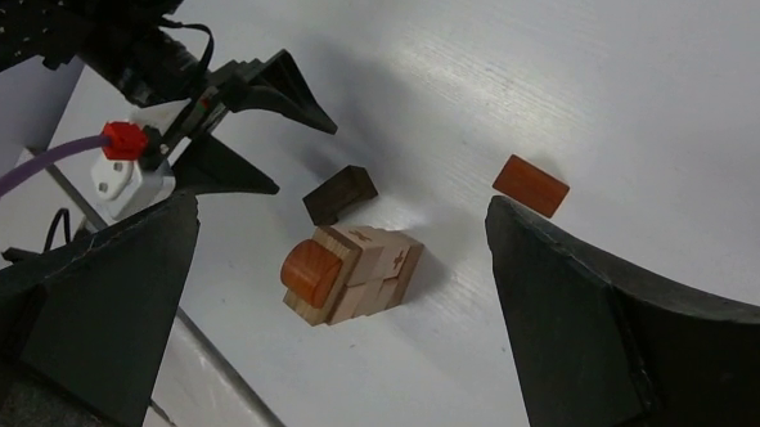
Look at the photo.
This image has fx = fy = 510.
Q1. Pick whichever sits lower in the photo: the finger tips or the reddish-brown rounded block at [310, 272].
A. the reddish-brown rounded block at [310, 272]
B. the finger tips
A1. A. the reddish-brown rounded block at [310, 272]

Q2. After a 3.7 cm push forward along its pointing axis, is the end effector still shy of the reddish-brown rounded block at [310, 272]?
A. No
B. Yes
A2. B. Yes

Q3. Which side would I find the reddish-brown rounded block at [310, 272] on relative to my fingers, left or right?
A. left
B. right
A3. A. left

